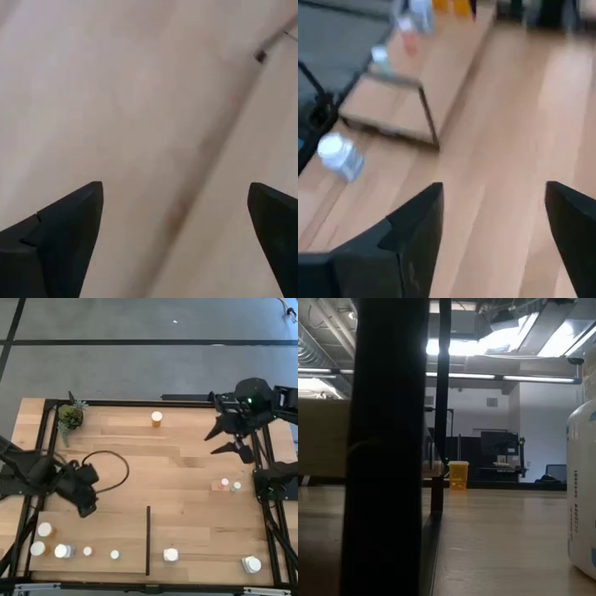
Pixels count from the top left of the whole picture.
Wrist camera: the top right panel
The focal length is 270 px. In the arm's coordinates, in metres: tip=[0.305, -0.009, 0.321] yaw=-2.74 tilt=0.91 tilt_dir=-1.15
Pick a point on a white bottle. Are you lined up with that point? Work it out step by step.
White bottle: pixel (340, 156)
Spot straight below the gripper: (484, 276)
Error right in the image ≈ -0.226 m
Error up in the image ≈ 0.166 m
Image right, in the arm's axes = (cos(yaw), sin(yaw)) = (cos(-2.74), sin(-2.74)) = (-0.920, -0.391)
Image up, in the arm's axes = (-sin(yaw), cos(yaw)) = (0.391, -0.920)
Move = error right × image right + error up × image up = -0.226 × (-0.920, -0.391) + 0.166 × (0.391, -0.920) = (0.273, -0.064) m
Goal = tip + move = (0.305, -0.009) + (0.273, -0.064) = (0.578, -0.073) m
Distance to move = √(0.273² + (-0.064)²) = 0.280 m
Lined up (within 0.02 m)? 0.280 ≥ 0.02, so no
